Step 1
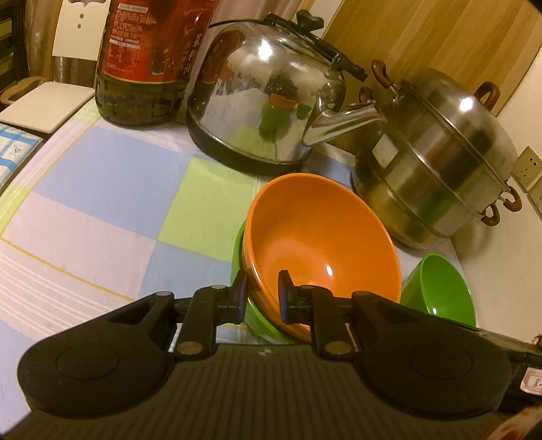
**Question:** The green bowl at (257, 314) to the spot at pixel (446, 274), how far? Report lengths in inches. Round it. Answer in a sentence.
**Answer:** The real-world distance between the green bowl at (257, 314) and the spot at pixel (446, 274) is approximately 13 inches.

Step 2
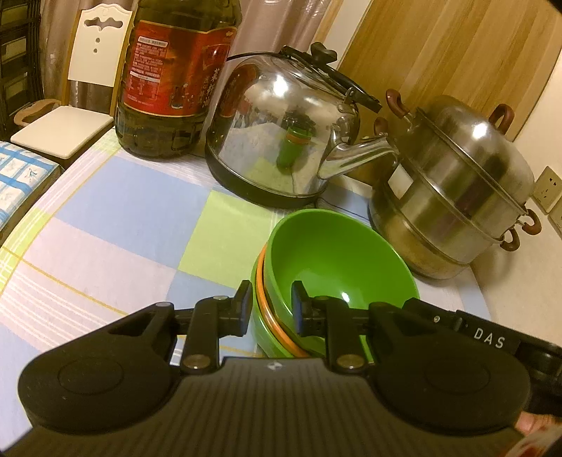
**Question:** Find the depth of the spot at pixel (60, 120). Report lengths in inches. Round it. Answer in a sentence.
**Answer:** From the lens, the spot at pixel (60, 120) is about 33 inches away.

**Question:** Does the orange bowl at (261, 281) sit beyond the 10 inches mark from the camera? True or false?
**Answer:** false

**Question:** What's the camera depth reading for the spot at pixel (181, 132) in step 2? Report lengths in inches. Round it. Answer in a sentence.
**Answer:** The z-distance from the camera to the spot at pixel (181, 132) in step 2 is 14 inches.

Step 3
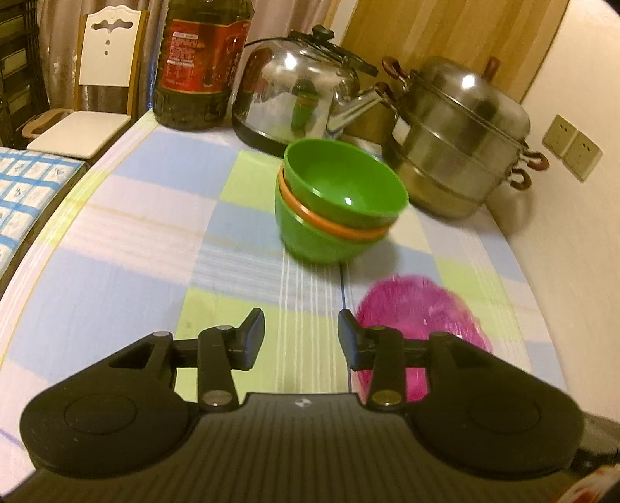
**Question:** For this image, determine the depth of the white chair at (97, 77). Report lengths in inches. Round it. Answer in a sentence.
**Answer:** The white chair at (97, 77) is at a depth of 37 inches.

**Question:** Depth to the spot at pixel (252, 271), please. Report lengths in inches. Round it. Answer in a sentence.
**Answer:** The spot at pixel (252, 271) lies at roughly 13 inches from the camera.

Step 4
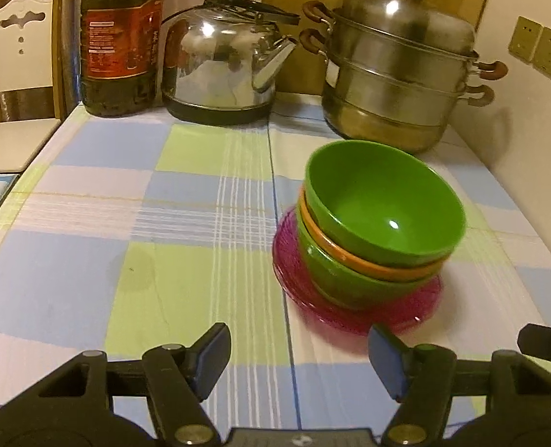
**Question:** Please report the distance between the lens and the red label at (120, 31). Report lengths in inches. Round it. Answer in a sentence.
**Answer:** The estimated depth of the red label at (120, 31) from the camera is 20 inches.

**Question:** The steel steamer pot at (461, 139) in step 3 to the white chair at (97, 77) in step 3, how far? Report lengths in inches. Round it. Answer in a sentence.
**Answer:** The real-world distance between the steel steamer pot at (461, 139) in step 3 and the white chair at (97, 77) in step 3 is approximately 59 inches.

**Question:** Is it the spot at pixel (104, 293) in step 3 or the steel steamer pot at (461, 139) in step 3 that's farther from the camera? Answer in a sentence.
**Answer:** Between the spot at pixel (104, 293) in step 3 and the steel steamer pot at (461, 139) in step 3, the object deeper in the scene is the steel steamer pot at (461, 139) in step 3.

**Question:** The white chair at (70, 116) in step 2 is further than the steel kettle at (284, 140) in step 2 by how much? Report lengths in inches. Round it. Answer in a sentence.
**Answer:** Along the depth axis, the white chair at (70, 116) in step 2 lies beyond the steel kettle at (284, 140) in step 2 by 21 inches.

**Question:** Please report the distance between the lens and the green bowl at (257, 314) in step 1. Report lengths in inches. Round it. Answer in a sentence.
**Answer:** The z-distance from the camera to the green bowl at (257, 314) in step 1 is 6 inches.

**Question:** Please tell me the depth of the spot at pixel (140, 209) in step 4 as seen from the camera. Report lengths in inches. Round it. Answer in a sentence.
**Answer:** Seen from the camera, the spot at pixel (140, 209) in step 4 lies at a depth of 18 inches.

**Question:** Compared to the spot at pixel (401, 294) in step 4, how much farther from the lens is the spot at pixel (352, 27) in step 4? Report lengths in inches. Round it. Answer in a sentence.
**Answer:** The spot at pixel (352, 27) in step 4 is more remote from the camera than the spot at pixel (401, 294) in step 4 by 9 inches.

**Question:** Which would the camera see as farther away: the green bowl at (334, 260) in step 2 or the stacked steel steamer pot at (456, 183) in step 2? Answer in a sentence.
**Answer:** Between the green bowl at (334, 260) in step 2 and the stacked steel steamer pot at (456, 183) in step 2, the greater distance from the camera belongs to the stacked steel steamer pot.

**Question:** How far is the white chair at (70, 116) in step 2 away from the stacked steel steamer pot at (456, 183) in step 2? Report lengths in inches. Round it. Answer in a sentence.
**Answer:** The Euclidean distance from the white chair at (70, 116) in step 2 to the stacked steel steamer pot at (456, 183) in step 2 measures 56 inches.

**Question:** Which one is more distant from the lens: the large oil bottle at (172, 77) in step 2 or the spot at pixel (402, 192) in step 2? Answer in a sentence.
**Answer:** Of the large oil bottle at (172, 77) in step 2 and the spot at pixel (402, 192) in step 2, the more distant from the viewpoint is the spot at pixel (402, 192) in step 2.

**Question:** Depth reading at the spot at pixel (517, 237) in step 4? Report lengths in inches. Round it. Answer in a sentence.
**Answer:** The scene depth at the spot at pixel (517, 237) in step 4 is 20 inches.

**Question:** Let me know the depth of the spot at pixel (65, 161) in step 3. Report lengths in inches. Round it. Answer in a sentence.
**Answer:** From the lens, the spot at pixel (65, 161) in step 3 is about 27 inches away.

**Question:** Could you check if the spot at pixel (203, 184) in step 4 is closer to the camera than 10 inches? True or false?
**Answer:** false

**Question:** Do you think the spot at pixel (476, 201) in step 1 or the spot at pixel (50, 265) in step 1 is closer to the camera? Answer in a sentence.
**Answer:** Of the spot at pixel (476, 201) in step 1 and the spot at pixel (50, 265) in step 1, the lower depth value goes to the spot at pixel (50, 265) in step 1.

